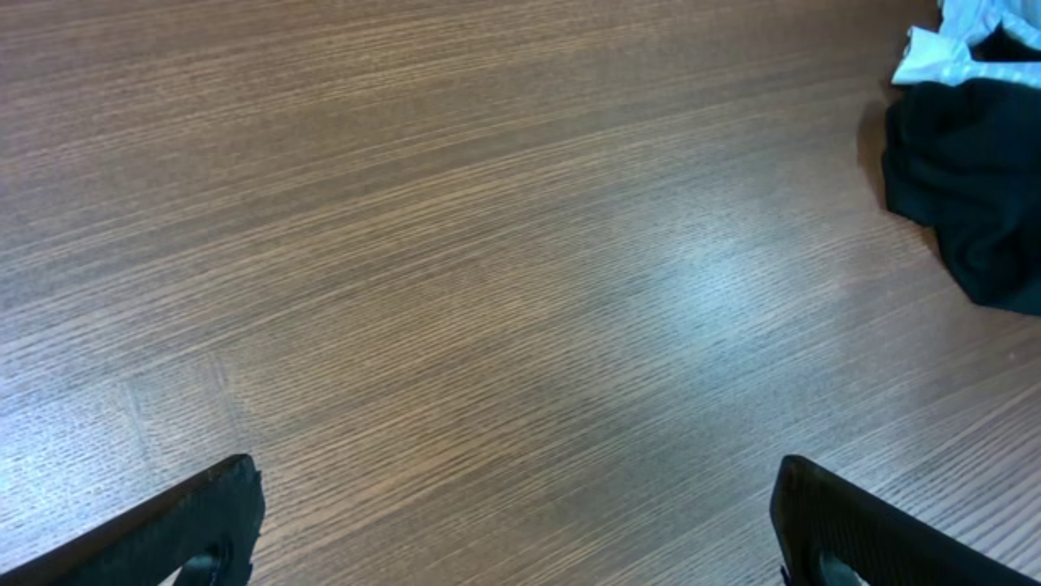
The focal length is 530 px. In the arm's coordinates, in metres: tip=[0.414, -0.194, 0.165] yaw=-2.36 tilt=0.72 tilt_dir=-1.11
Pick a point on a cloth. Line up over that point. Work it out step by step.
Cloth: pixel (963, 131)
Spot straight below the gripper: (423, 436)
Error right in the picture ≈ 0.341 m
Error up in the picture ≈ 0.196 m
Picture right, in the arm's axes = (cos(yaw), sin(yaw)) = (cos(-2.36), sin(-2.36)) = (-0.710, -0.704)
Picture up, in the arm's axes = (-sin(yaw), cos(yaw)) = (0.704, -0.710)
Move = error right × picture right + error up × picture up = 0.341 × (-0.710, -0.704) + 0.196 × (0.704, -0.710) = (-0.104, -0.379) m
New position = tip + move = (0.414, -0.194) + (-0.104, -0.379) = (0.310, -0.573) m
Distance to move = √((-0.104)² + (-0.379)²) = 0.393 m
Lined up to begin with (within 0.02 m)? 0.393 ≥ 0.02, so no
